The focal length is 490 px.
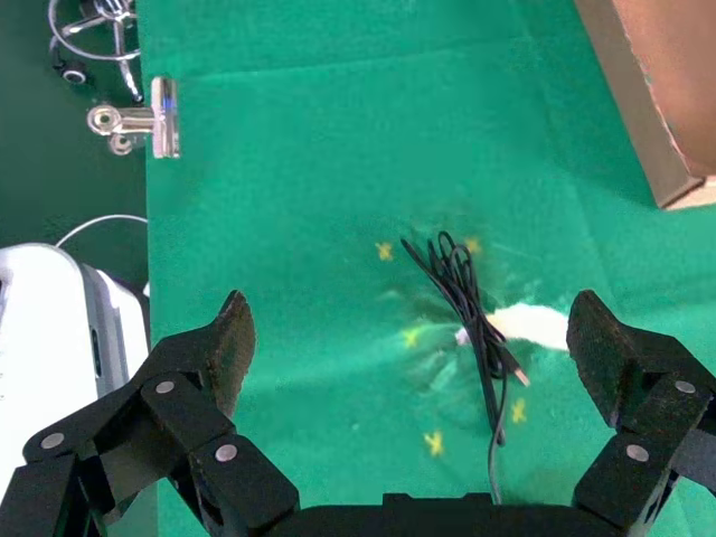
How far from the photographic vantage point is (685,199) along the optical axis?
0.359 meters

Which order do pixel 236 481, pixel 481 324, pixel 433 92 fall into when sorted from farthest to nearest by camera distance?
pixel 433 92 > pixel 481 324 > pixel 236 481

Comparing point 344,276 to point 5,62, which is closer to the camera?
point 344,276

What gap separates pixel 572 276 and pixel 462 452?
152mm

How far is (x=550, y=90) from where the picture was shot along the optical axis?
0.410 metres

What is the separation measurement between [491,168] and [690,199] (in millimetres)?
152

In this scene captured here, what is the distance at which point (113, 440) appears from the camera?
3.69 inches

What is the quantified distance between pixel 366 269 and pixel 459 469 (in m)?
0.152

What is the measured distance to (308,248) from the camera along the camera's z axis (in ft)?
1.201

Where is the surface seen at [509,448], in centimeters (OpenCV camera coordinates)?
(10.3, 12.2, 32.5)

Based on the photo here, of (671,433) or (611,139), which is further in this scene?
(611,139)

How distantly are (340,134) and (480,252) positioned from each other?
146 mm

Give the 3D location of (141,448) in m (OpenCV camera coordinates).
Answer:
(-0.043, 0.036, 0.098)

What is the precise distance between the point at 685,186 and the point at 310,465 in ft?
1.086

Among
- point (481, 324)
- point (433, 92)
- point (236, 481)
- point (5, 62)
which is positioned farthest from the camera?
point (5, 62)

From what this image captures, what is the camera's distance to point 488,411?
0.330 meters

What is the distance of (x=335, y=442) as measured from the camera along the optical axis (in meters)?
0.326

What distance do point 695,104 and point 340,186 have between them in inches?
12.51

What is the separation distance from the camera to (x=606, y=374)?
0.391 feet

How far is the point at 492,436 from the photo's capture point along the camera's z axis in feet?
1.062

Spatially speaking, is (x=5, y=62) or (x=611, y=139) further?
(x=5, y=62)

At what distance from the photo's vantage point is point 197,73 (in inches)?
16.21

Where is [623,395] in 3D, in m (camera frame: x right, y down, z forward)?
(0.063, 0.030, 0.112)
